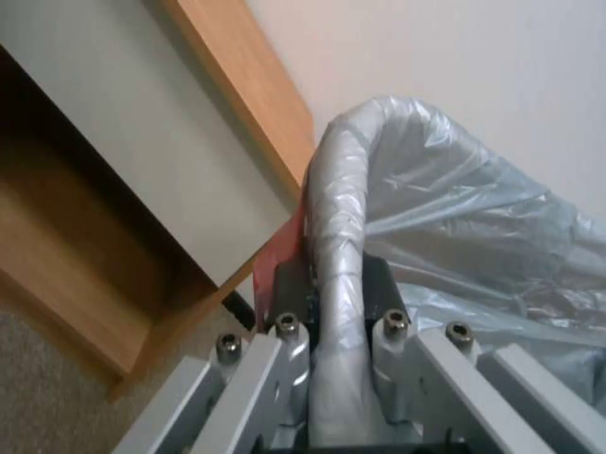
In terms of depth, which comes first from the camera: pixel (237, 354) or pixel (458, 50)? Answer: I'd say pixel (237, 354).
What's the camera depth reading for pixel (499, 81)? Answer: Approximately 52 centimeters.
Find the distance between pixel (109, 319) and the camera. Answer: 51 centimeters or so.
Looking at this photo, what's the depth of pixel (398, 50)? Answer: Pixel (398, 50) sits about 53 centimeters away.
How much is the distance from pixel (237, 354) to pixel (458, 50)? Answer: Estimated: 57 centimeters.
